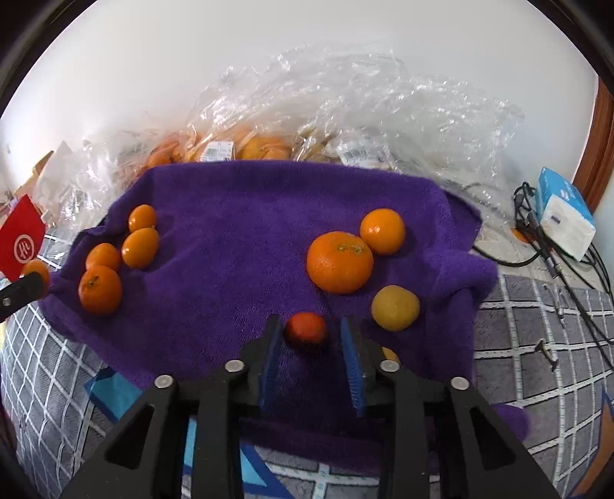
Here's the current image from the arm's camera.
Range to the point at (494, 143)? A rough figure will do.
19 cm
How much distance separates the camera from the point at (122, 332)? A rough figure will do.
13 cm
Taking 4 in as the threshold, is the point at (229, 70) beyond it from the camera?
Yes
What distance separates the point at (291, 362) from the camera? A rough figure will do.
12 cm
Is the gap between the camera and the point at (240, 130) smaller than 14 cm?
No
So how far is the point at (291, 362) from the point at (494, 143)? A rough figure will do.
31 cm
